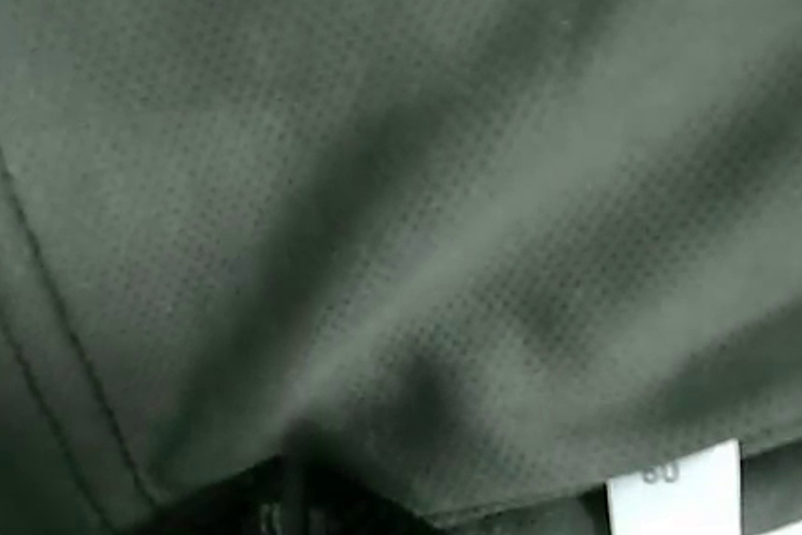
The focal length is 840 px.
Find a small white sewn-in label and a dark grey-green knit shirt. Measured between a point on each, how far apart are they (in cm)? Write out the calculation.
Small white sewn-in label: pixel (672, 494), depth ≈ 12.6 cm
Dark grey-green knit shirt: pixel (401, 180), depth ≈ 10.7 cm
Gap across the image ≈ 6.0 cm
Depth gap = 12.6 - 10.7 = 1.9 cm
Straight-line distance = √(gap across the image² + depth gap²) = √(6.0² + 1.9²) = 6.3 cm
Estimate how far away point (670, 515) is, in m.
0.128
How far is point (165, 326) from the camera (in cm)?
11.6
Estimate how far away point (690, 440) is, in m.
0.120
